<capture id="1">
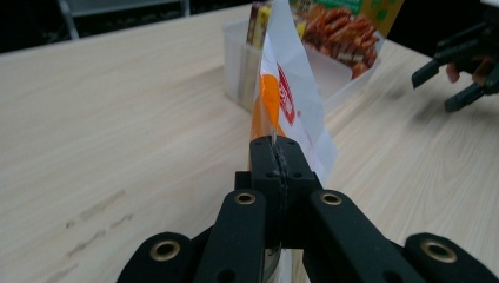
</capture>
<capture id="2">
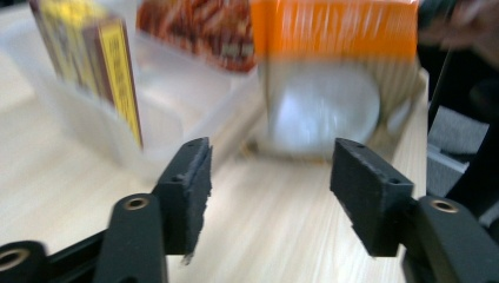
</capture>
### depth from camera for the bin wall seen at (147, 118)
About 21.8 centimeters

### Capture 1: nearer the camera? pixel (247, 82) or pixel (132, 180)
Pixel (132, 180)

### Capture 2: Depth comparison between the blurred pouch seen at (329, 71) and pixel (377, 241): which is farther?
The blurred pouch seen at (329, 71)

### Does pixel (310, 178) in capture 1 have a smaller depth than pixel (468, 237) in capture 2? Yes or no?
No

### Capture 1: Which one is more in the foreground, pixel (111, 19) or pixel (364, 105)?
Pixel (364, 105)

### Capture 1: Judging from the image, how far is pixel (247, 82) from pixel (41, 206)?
About 23.2 centimeters

